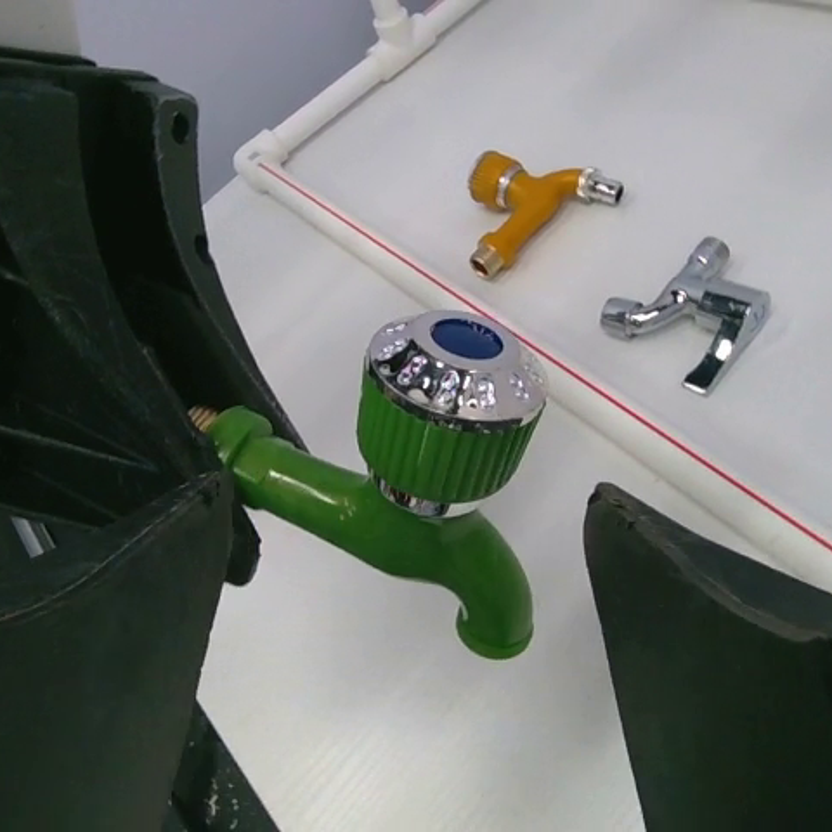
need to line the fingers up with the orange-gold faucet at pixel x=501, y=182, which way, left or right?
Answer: right
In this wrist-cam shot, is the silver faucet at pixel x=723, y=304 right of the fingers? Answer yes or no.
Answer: yes
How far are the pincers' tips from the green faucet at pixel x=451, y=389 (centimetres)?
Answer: around 3.2 cm
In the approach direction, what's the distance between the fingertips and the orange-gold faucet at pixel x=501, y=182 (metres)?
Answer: around 0.354 m
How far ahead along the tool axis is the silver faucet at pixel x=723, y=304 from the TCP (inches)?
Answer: around 8.1 in
